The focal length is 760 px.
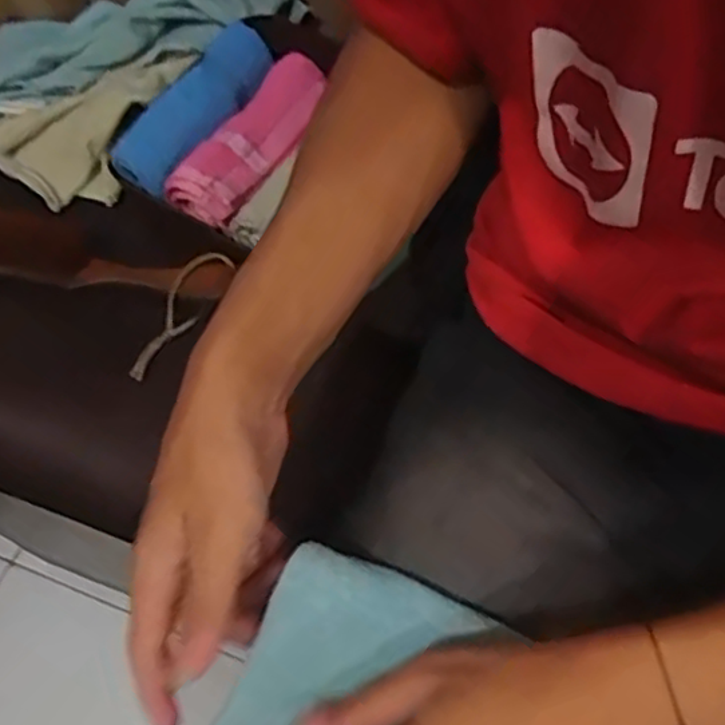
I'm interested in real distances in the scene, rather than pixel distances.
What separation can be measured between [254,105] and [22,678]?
2.392 feet

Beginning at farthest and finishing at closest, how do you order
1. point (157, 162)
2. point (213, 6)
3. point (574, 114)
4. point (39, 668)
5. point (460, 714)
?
1. point (39, 668)
2. point (213, 6)
3. point (157, 162)
4. point (574, 114)
5. point (460, 714)

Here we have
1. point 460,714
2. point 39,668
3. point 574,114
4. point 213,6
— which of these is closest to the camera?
point 460,714

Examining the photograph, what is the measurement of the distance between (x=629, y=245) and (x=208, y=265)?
0.971 ft

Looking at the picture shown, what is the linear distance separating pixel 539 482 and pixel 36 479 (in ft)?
1.191

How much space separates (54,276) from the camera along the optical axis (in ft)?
1.774

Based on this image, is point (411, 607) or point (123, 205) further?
point (123, 205)

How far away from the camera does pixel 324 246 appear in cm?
35.7

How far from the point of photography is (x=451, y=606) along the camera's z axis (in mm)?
320

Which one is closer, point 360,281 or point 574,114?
point 574,114

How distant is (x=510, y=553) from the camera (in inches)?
13.41

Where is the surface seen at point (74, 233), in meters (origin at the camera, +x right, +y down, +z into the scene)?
(-0.201, -0.088, 0.564)

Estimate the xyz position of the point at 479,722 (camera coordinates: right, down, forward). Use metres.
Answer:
(0.041, 0.126, 0.252)

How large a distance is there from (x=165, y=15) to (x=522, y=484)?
0.478m

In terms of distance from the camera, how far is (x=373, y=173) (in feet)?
1.202

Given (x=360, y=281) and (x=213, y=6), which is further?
(x=213, y=6)

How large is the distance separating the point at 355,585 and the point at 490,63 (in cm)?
23.0

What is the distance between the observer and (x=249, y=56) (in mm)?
578

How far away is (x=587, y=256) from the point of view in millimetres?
335

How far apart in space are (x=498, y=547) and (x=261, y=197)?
0.965 feet

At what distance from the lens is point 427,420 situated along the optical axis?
0.388 meters

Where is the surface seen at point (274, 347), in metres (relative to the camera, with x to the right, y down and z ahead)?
(-0.038, -0.006, 0.339)

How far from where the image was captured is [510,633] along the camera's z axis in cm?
31.0
